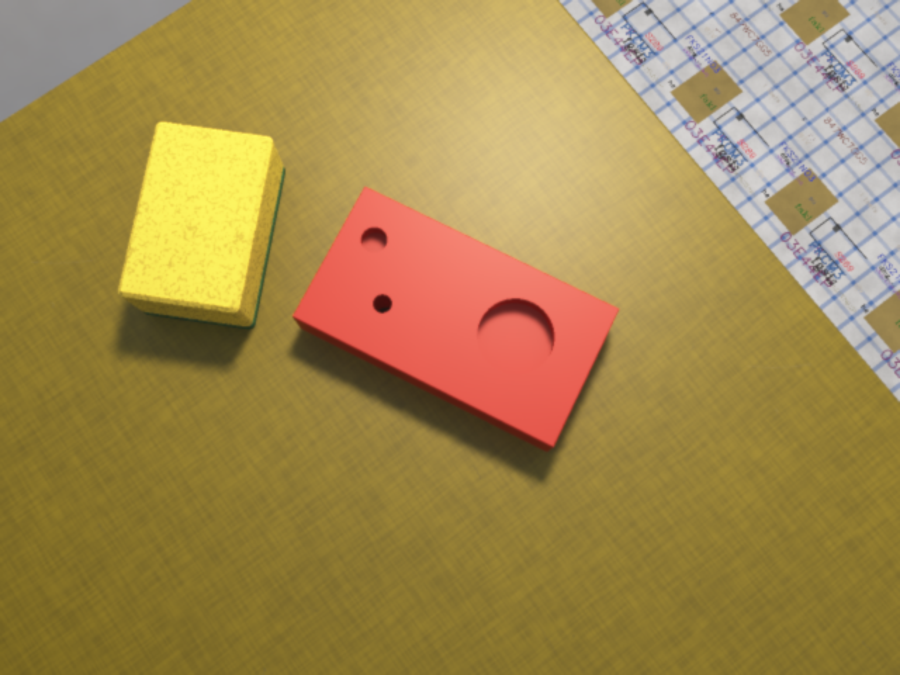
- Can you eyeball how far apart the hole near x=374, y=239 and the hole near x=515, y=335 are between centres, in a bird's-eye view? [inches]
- 3.2 inches
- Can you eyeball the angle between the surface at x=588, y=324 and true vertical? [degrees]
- 90°
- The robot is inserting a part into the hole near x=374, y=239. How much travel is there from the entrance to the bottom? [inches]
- 0.3 inches
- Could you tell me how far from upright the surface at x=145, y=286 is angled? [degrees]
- 90°
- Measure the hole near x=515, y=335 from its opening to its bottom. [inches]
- 0.4 inches
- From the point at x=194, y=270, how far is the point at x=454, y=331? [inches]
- 4.8 inches
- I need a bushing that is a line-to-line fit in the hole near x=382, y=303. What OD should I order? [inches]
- 0.4 inches
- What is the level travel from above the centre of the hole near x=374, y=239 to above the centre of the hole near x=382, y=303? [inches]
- 1.3 inches
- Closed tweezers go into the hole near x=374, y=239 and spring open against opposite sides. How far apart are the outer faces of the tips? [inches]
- 0.5 inches
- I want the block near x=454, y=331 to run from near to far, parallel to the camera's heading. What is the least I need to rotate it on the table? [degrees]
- 64°
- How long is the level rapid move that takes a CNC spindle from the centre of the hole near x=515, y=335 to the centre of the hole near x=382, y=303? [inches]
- 2.5 inches
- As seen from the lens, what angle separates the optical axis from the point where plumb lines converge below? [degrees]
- 12°
